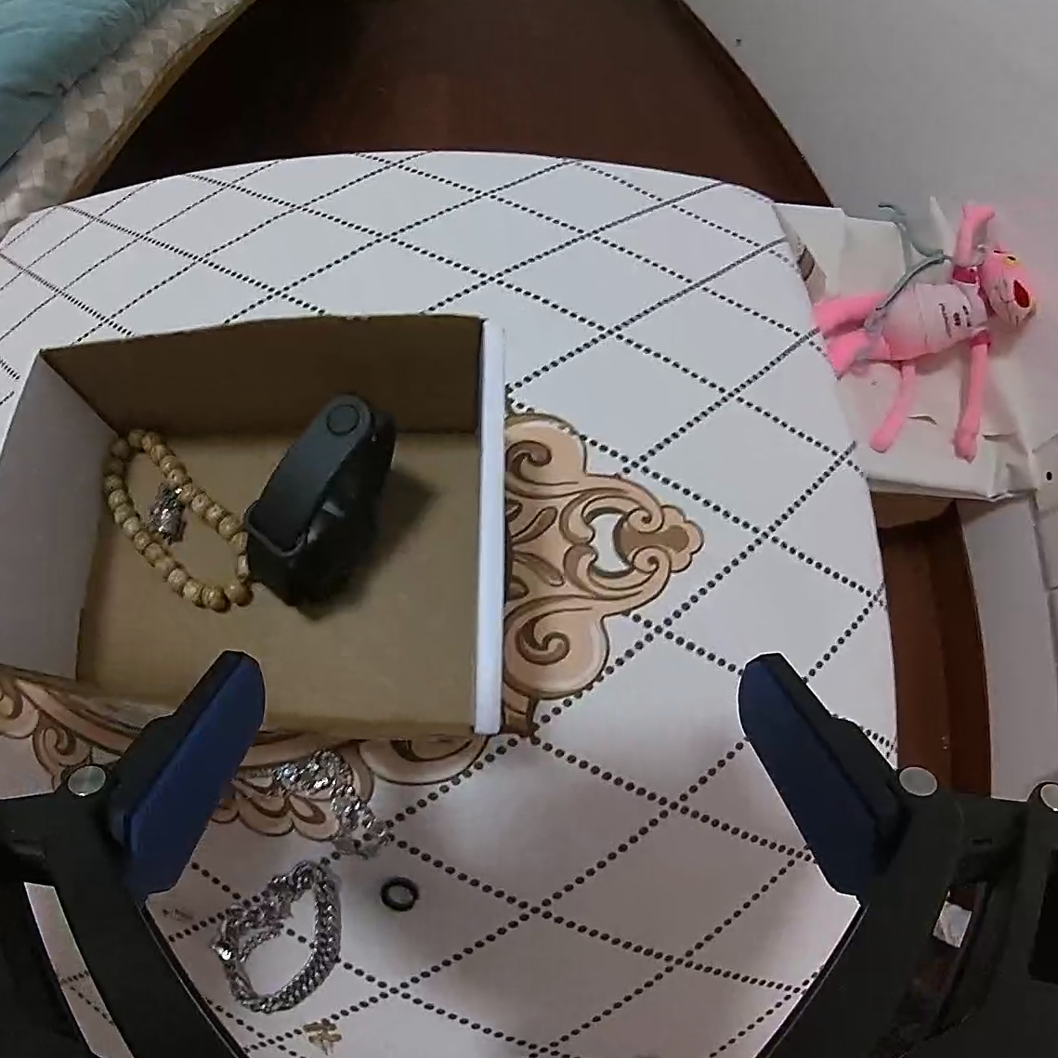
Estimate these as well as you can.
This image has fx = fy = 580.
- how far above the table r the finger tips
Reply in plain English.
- The tips are 0.075 m up.
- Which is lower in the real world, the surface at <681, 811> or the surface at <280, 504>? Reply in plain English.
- The surface at <681, 811> is lower.
